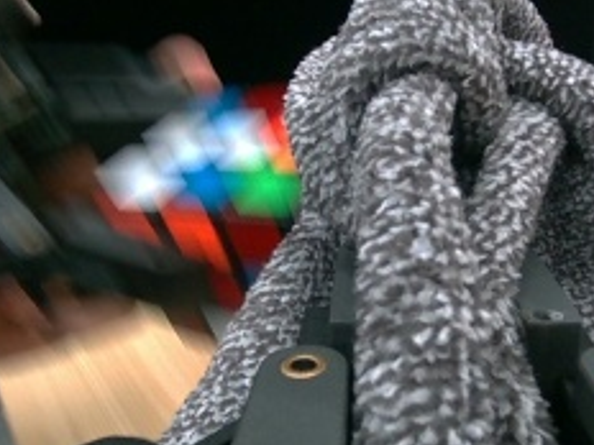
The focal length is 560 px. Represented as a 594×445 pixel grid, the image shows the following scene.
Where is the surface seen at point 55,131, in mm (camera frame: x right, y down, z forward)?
(-78, -30, 199)

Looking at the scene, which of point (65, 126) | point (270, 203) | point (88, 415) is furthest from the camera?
point (88, 415)

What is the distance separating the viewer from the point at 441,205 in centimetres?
7.5

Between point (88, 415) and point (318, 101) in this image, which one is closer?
point (318, 101)

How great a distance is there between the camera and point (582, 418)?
0.211 feet

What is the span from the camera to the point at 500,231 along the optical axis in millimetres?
80

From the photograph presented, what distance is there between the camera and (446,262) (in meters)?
0.07

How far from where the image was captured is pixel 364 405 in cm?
6.4

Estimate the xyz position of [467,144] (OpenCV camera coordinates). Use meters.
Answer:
(0.029, -0.013, 0.091)

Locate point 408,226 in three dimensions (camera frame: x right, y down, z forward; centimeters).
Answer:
(1.5, 0.1, 7.3)

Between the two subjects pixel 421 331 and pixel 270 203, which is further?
pixel 270 203

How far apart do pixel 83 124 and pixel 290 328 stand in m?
0.13

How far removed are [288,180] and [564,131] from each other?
0.09 metres

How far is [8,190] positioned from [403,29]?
14.8cm

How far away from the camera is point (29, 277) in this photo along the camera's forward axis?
0.18 m

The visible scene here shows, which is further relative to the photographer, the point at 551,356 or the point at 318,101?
the point at 318,101

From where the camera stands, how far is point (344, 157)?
9.3 centimetres

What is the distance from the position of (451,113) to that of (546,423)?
48 millimetres

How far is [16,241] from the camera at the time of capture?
0.18 metres

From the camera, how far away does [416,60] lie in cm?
8.6

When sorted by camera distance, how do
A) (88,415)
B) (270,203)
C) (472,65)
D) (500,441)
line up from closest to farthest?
(500,441), (472,65), (270,203), (88,415)

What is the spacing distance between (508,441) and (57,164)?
18.2 centimetres
